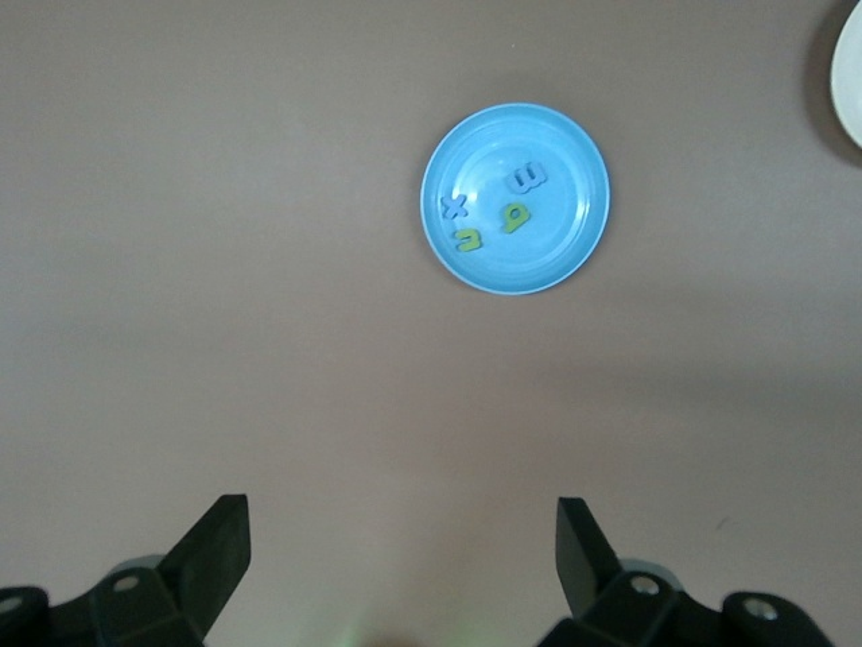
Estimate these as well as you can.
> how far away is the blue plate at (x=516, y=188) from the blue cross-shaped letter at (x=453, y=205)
The actual distance between the blue cross-shaped letter at (x=453, y=205) and the blue plate at (x=516, y=188) is close to 0.071 meters.
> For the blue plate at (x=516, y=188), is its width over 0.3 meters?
no
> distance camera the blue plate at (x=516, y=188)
The estimated depth of the blue plate at (x=516, y=188) from the camera is 0.567 meters.
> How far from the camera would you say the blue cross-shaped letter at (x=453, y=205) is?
The z-distance from the camera to the blue cross-shaped letter at (x=453, y=205) is 0.578 meters.
